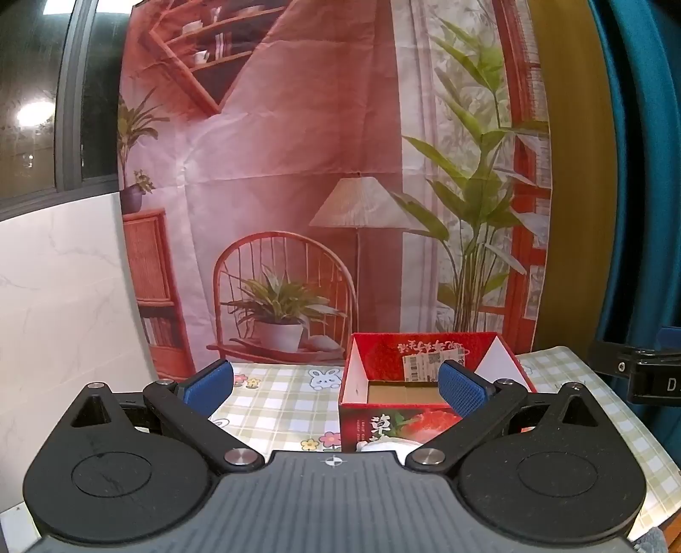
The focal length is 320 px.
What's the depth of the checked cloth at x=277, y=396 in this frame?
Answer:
65.7 centimeters.
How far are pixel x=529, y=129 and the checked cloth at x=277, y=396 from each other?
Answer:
88.5 centimeters.
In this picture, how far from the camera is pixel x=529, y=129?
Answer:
61.5 centimeters.
